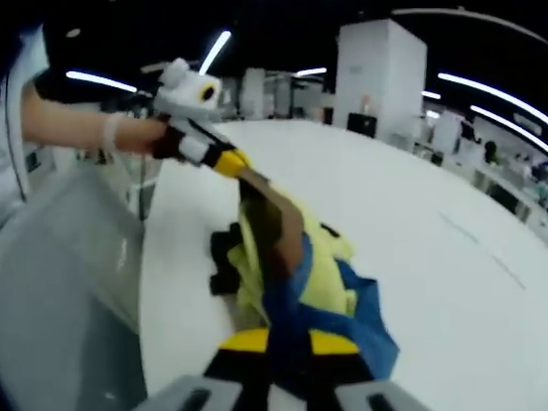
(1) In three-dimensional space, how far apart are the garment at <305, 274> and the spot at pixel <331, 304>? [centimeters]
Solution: 3.8 centimeters.
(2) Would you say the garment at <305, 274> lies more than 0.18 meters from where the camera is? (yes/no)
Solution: No.
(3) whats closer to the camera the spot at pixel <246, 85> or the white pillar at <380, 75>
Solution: The white pillar at <380, 75>.
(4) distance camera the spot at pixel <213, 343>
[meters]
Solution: 0.147 meters.
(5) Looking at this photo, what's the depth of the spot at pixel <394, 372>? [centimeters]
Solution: 11.2 centimeters.
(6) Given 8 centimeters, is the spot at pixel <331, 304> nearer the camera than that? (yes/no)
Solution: No.
